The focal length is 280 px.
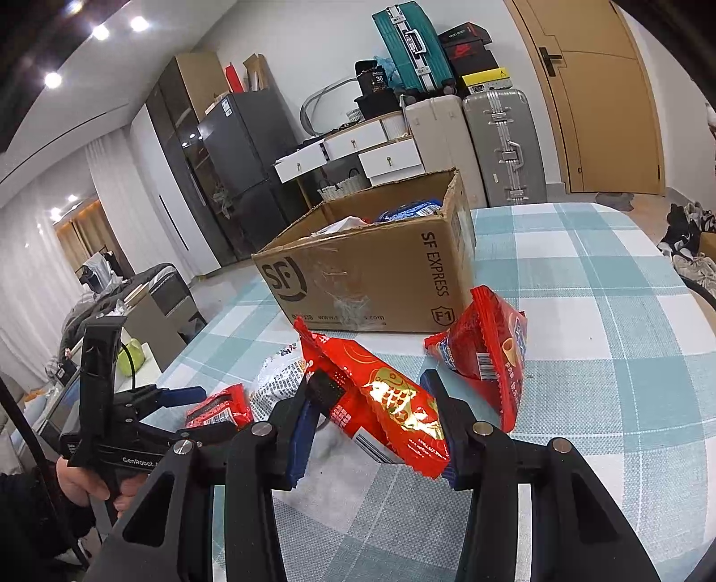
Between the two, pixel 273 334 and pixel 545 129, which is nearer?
pixel 273 334

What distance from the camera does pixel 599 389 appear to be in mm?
136

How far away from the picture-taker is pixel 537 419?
145 mm

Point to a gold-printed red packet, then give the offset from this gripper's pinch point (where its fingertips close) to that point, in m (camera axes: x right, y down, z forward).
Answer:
[394, 403], offset (0.007, -0.006, -0.045)

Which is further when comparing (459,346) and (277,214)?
(277,214)

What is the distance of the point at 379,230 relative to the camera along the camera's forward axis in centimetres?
19.3

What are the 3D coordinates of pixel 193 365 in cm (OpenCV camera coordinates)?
(-27.5, 8.8, 35.8)

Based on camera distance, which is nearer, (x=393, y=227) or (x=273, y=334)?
(x=393, y=227)

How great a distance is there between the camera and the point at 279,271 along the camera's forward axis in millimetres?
267

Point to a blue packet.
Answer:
(410, 209)

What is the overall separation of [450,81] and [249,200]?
176.2 centimetres

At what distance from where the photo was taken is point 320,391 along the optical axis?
0.308 feet

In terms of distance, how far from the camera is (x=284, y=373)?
6.89 inches

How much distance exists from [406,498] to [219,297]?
255.4 cm

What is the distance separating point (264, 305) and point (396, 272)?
288 millimetres

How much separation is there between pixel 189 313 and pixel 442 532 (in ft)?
6.747

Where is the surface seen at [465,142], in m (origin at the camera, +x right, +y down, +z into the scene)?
(0.510, -0.890, 1.216)

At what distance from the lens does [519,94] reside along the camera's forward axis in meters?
0.906

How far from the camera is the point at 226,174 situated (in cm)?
192.0
